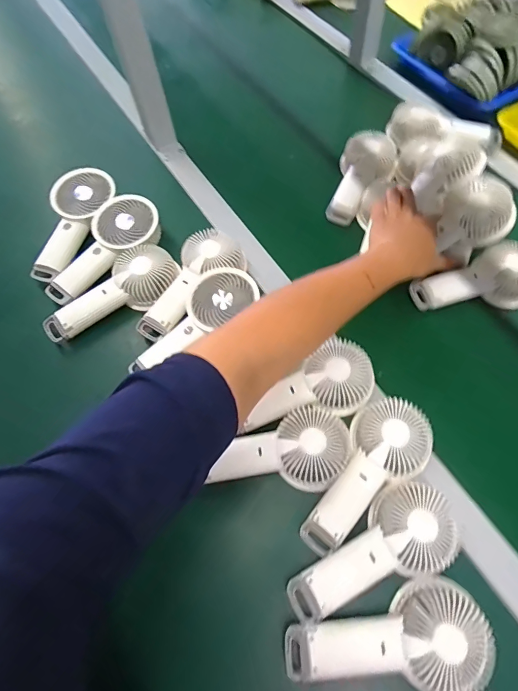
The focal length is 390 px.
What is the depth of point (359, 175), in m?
0.589
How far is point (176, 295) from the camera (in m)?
0.506
